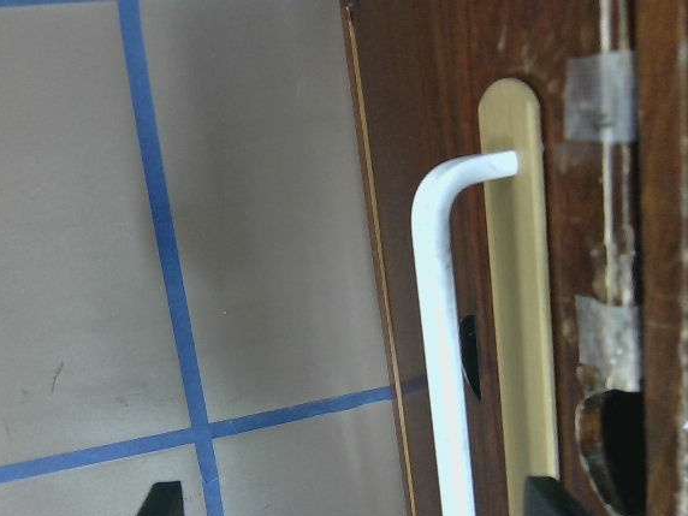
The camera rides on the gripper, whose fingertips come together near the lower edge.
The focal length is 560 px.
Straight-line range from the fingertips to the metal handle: 3.8 inches.
